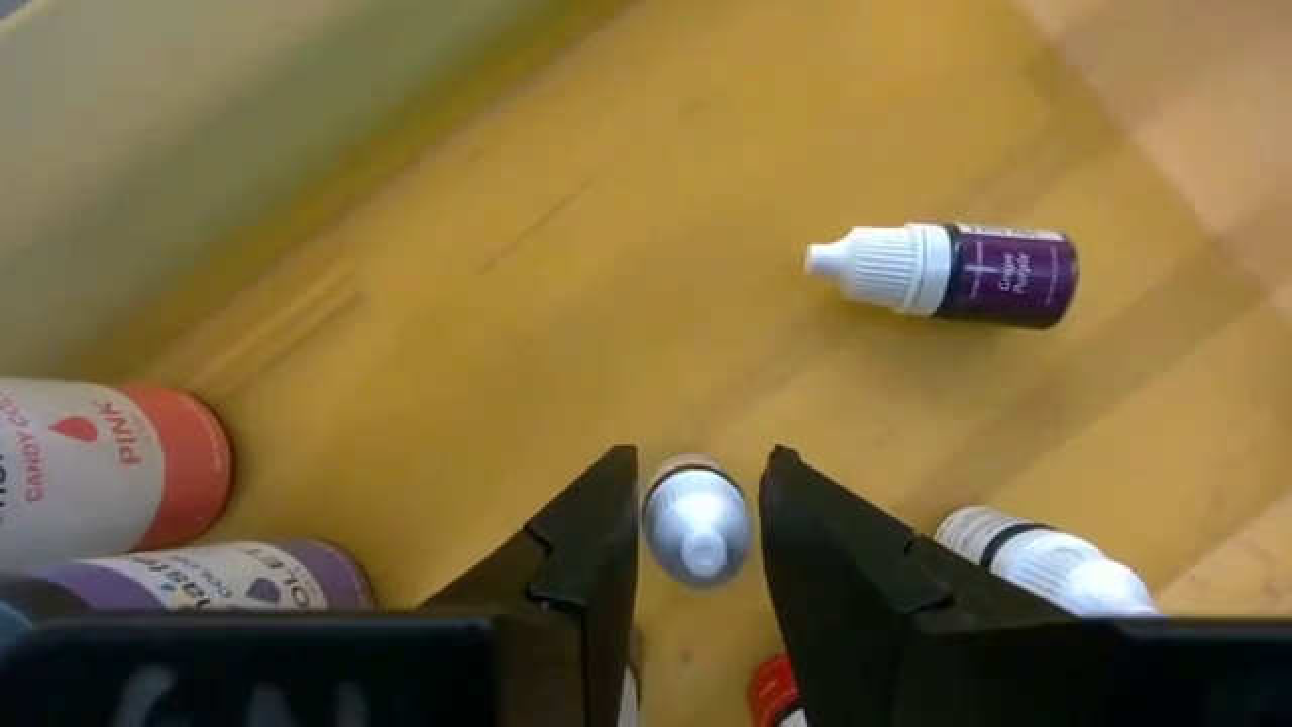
Q1. If the arms must not cross, with one working from the image's left and the other from its right, which object goes to the left arm, the purple bottle at pixel (943, 271) or the small white-capped bottle at pixel (697, 528)?
A1. the small white-capped bottle

Q2. Would the left-right distance between the purple bottle at pixel (943, 271) and the small white-capped bottle at pixel (697, 528) start shrinking if the purple bottle at pixel (943, 271) rolled toward the left of the picture?
A2. yes

